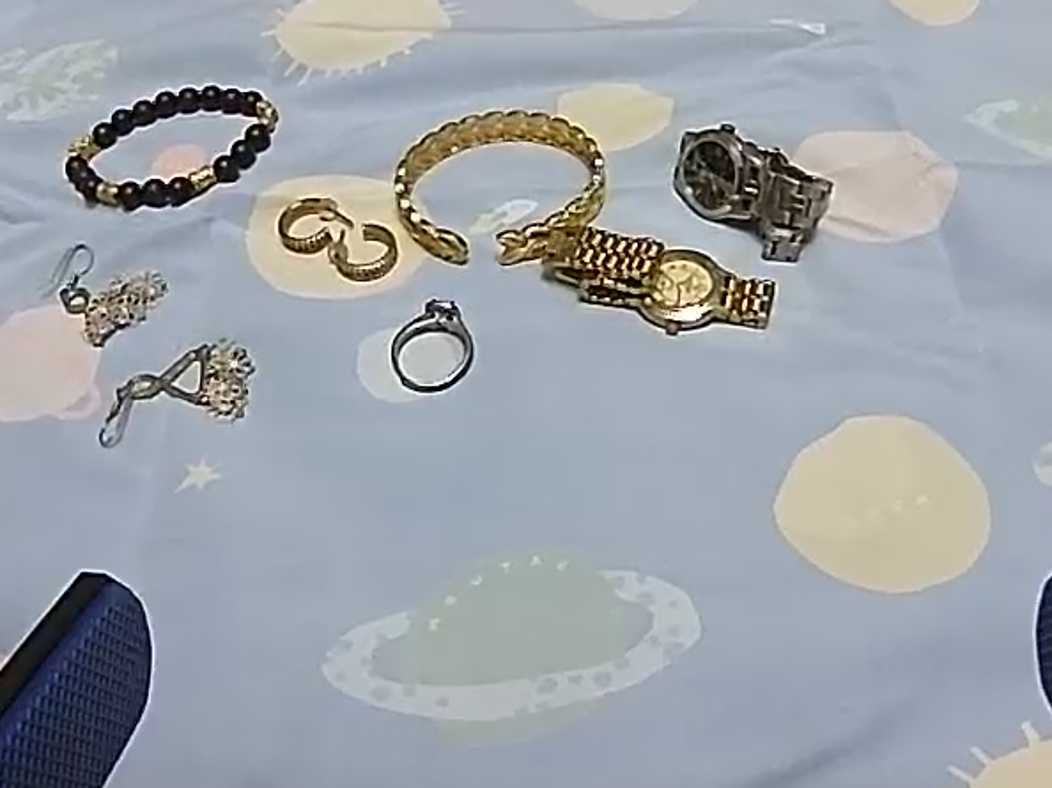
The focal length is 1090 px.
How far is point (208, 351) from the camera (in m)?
0.27
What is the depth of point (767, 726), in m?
0.19
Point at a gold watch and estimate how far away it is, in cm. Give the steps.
Position in the image: (675, 289)
Edge pixels: (559, 249), (769, 319)
Span in pixels = √((769 - 559)² + (319 - 249)²) = 221 px
Physical span ≈ 5.6 cm
Depth = focal length · physical span / span in pixels = 1090 · 5.6 / 221 = 27.6 cm
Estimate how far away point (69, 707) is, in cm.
8.7
